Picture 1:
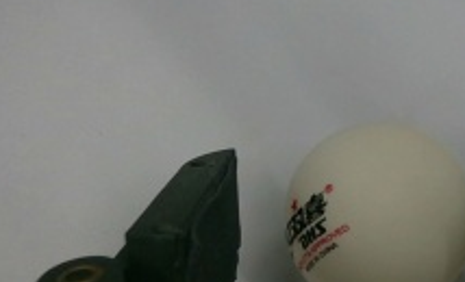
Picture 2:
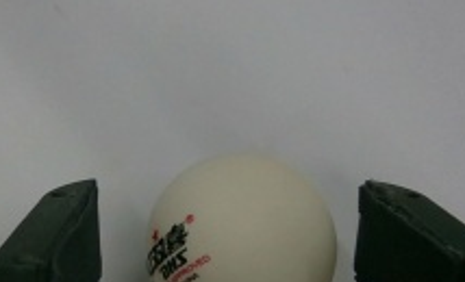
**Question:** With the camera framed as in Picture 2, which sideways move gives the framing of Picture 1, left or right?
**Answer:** left

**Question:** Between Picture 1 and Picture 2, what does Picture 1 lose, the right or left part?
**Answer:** right

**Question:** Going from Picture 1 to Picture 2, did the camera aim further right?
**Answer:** yes

